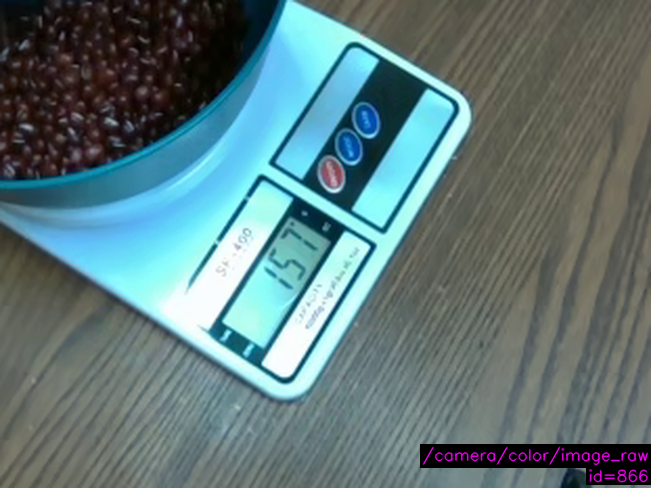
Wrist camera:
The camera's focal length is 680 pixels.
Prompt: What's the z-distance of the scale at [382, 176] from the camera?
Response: 11.4 inches

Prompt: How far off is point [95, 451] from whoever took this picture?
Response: 10.4 inches

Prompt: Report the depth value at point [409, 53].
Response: 12.9 inches

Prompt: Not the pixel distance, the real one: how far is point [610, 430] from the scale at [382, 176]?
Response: 5.3 inches

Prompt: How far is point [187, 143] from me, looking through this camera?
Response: 8.3 inches

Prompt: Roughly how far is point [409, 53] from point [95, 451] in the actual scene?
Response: 8.9 inches

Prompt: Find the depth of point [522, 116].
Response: 12.6 inches

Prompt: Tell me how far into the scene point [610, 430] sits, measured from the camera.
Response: 11.0 inches

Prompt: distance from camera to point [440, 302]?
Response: 11.5 inches

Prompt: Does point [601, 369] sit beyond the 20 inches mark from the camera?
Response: no

